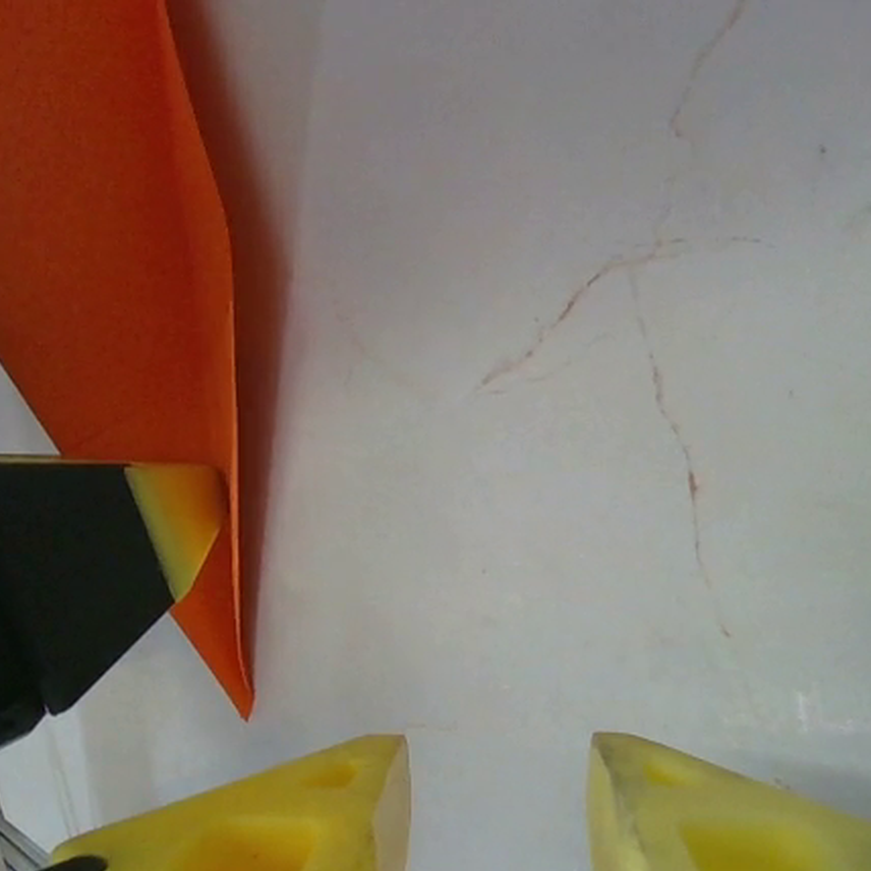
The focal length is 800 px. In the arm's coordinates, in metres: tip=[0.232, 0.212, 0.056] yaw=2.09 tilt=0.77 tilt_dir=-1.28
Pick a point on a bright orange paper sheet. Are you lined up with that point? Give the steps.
Bright orange paper sheet: at (25, 127)
Spot straight below the gripper: (701, 639)
Error right in the picture ~ -0.171 m
Error up in the picture ~ 0.086 m
Picture right, in the arm's axes = (cos(yaw), sin(yaw)) = (cos(2.09), sin(2.09)) = (-0.496, 0.868)
Picture up, in the arm's axes = (-sin(yaw), cos(yaw)) = (-0.868, -0.496)
Move = error right * picture right + error up * picture up = -0.171 * (-0.496, 0.868) + 0.086 * (-0.868, -0.496) = (0.010, -0.191) m
Target = tip + move = (0.232, 0.212) + (0.010, -0.191) = (0.242, 0.021) m
Distance to move = sqrt(0.010**2 + (-0.191)**2) = 0.191 m
Lined up (within 0.02 m)? 0.191 >= 0.02, so no
